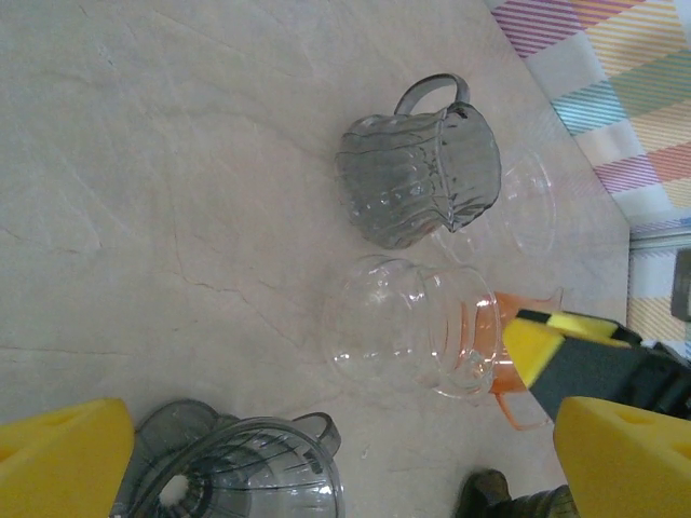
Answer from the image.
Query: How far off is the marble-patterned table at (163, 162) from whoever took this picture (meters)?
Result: Around 0.244 meters.
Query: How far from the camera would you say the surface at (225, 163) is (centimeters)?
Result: Around 27.0 centimeters.
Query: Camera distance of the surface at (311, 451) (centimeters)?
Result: Around 20.0 centimeters.
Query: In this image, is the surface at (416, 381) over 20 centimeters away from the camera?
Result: Yes.
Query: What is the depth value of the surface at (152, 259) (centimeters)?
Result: Around 23.5 centimeters.
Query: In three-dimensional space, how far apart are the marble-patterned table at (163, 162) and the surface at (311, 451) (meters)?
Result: Around 0.177 meters.
